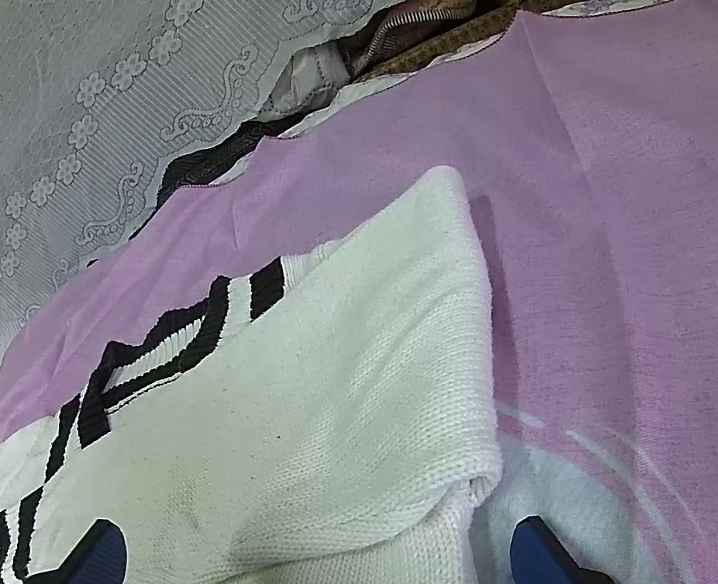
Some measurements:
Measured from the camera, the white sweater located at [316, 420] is 6 inches away.
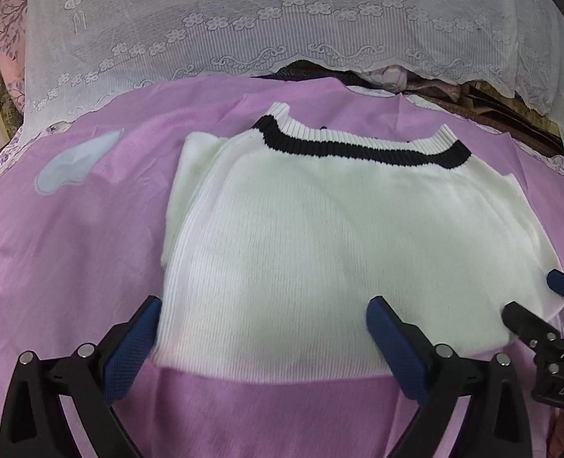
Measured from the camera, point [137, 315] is 3 inches away.
